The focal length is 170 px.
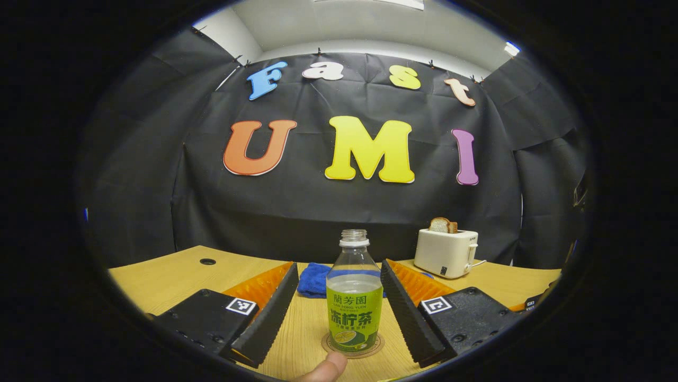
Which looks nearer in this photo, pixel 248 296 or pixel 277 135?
pixel 248 296

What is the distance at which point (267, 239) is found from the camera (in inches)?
19.34

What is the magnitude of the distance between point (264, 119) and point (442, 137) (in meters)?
0.770

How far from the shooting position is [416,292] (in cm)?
8.4

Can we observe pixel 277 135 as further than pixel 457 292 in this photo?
Yes

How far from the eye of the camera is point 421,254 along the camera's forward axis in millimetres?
477

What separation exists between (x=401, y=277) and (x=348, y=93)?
74.2 centimetres

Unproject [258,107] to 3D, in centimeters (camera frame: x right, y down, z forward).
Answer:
(-34.0, -41.2, 56.5)

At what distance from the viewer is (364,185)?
1.806 feet

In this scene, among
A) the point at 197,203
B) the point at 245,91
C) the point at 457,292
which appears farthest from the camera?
the point at 245,91

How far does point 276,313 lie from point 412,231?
0.572 m

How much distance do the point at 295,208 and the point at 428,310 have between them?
0.492m

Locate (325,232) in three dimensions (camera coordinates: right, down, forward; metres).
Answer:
(-0.044, 0.135, 0.518)

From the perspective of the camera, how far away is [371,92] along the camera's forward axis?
61.5 cm

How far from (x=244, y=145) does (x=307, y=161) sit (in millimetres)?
255

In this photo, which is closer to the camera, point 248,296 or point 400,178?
point 248,296

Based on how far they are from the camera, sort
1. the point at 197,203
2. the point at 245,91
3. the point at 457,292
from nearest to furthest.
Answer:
the point at 457,292, the point at 197,203, the point at 245,91

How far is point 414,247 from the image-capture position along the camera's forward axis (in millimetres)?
558

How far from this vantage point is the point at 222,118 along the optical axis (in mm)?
533

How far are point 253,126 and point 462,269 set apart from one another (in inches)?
35.16

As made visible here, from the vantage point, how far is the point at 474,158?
0.634 meters

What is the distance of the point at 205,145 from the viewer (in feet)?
1.647

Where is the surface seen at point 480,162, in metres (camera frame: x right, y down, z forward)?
(0.712, -0.185, 0.624)
